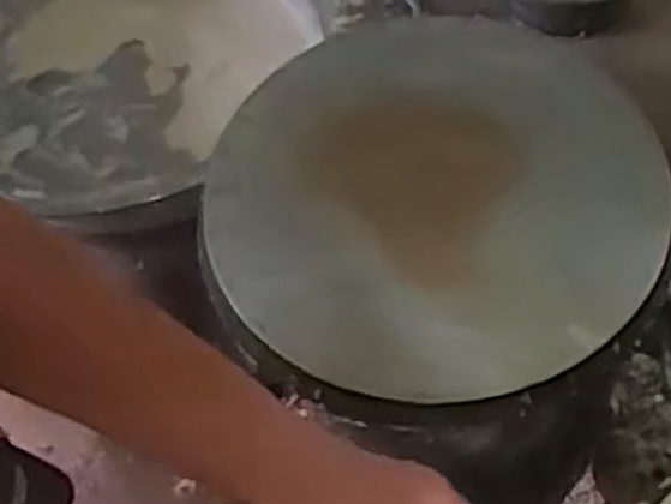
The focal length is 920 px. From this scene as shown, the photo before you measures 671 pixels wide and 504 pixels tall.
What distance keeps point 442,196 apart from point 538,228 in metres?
0.092

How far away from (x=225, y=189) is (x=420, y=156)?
0.580 ft

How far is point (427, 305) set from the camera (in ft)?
2.503

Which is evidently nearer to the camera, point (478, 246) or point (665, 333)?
point (478, 246)

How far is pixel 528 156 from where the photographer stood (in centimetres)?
79.2

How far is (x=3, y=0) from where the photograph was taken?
1.228 m

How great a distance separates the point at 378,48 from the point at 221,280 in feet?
0.911

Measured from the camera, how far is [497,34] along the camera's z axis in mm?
863

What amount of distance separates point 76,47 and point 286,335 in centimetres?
69.9

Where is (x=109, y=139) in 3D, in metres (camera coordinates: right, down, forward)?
(-0.280, -0.141, 1.184)

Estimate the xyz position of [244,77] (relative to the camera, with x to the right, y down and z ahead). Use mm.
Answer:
(-120, -232, 1234)

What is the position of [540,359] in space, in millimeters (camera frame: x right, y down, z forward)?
(156, 82, 696)

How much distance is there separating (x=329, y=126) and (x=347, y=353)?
0.229 meters

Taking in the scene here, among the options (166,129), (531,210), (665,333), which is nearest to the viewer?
(531,210)

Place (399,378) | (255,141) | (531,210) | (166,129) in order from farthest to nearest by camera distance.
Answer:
(166,129)
(255,141)
(531,210)
(399,378)

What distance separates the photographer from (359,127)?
2.759 feet

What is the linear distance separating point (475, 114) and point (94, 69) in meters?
0.633

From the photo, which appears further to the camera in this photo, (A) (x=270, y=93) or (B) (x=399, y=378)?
(A) (x=270, y=93)

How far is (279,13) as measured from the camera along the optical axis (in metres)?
1.230

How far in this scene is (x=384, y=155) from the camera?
830mm

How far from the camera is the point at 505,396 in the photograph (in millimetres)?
696

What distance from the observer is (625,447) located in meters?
1.078

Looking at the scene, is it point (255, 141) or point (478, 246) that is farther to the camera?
point (255, 141)
